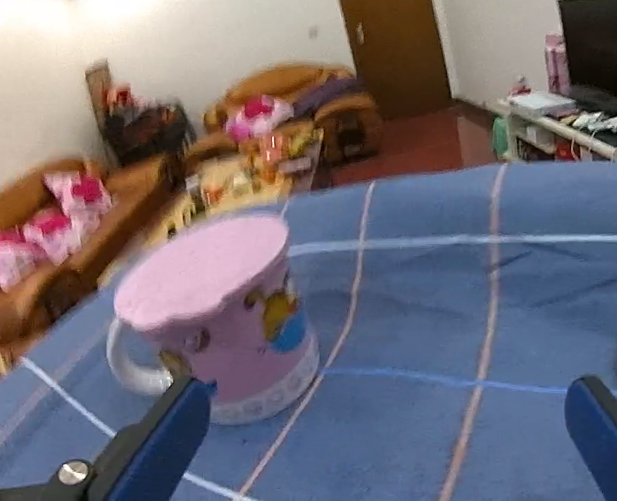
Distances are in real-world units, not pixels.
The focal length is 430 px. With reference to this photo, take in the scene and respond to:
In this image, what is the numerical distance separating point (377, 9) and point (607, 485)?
433.0 centimetres

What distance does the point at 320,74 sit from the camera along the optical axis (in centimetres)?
359.0

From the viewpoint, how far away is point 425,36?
3.75 m

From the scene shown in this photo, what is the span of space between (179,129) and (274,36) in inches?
49.00

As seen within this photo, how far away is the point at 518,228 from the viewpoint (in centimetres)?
22.6

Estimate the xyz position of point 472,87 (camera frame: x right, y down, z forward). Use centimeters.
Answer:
(140.6, -146.0, 342.1)

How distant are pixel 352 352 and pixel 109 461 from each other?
0.18 meters

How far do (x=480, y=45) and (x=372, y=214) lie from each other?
3.40m

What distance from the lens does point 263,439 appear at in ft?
0.68

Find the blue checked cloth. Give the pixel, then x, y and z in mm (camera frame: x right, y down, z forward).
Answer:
[434,480], at (48, 94, 152)

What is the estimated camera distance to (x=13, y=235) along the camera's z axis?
6.607ft

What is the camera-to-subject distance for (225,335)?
19.3 centimetres

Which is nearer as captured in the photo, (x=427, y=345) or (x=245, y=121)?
(x=427, y=345)

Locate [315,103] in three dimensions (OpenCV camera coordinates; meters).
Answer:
(0.032, -1.169, 3.300)

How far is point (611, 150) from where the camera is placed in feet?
3.79

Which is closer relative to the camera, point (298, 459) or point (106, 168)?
point (298, 459)

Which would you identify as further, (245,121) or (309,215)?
(245,121)

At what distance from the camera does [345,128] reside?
3084 millimetres
